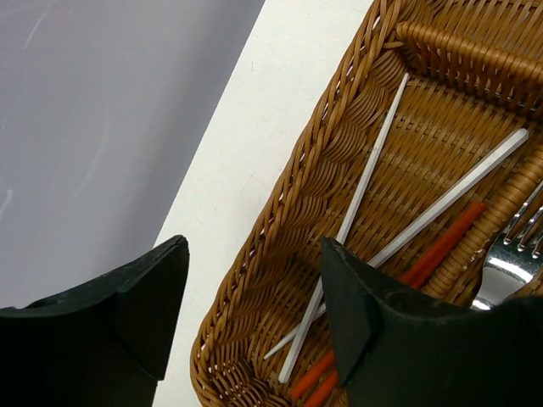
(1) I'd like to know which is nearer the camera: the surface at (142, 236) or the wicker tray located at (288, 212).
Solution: wicker tray located at (288, 212)
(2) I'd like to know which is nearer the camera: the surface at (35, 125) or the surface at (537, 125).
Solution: surface at (537, 125)
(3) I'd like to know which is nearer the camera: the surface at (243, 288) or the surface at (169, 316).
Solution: surface at (169, 316)
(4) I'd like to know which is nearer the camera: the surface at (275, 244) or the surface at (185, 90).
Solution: surface at (275, 244)
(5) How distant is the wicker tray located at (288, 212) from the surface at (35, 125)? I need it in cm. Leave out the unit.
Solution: 20.3
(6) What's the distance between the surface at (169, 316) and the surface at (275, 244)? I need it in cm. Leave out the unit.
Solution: 10.7
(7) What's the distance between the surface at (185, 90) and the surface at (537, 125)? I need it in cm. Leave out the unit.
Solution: 27.3
